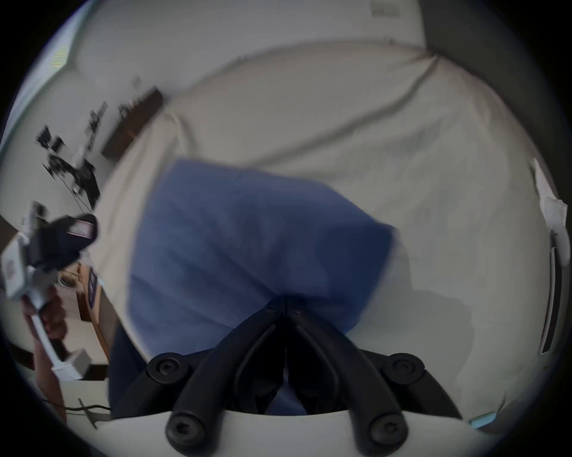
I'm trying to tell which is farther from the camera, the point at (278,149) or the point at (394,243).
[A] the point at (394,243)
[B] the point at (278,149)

B

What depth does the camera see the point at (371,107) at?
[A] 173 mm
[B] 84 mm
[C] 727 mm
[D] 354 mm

A

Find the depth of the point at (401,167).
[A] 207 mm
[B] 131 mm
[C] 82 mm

B

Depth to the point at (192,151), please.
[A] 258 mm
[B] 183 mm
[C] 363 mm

A

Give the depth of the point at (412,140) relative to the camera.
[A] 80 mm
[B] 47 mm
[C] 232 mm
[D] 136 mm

D

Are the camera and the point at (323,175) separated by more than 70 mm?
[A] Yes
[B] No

A

